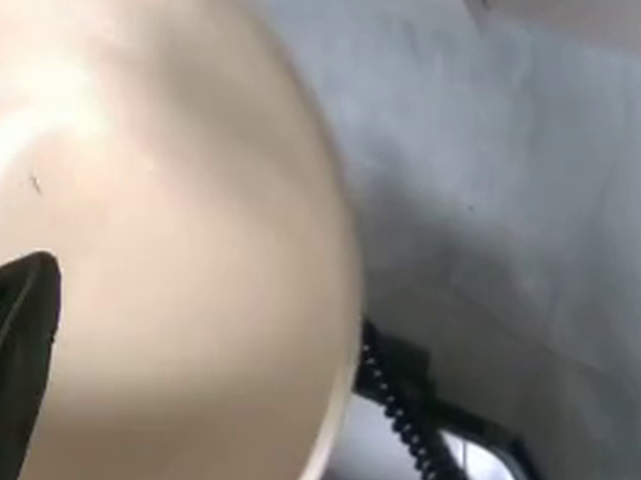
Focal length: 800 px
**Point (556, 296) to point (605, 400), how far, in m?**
0.110 meters

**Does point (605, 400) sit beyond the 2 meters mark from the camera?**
No

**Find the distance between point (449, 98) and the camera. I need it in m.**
0.779 meters

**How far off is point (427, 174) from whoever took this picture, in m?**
0.794 meters

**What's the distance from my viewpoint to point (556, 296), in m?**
0.760 meters

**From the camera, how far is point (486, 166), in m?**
0.774 meters

